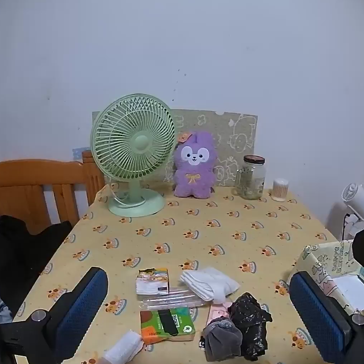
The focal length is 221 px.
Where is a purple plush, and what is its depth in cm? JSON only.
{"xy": [193, 163], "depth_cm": 68.8}
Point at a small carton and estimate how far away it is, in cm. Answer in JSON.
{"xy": [153, 279], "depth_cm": 32.2}
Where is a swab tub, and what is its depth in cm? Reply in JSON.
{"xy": [279, 188], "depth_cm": 72.3}
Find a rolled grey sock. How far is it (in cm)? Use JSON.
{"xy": [222, 338], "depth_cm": 22.9}
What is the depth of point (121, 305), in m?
0.319
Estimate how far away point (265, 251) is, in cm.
47.4
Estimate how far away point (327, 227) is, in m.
0.949
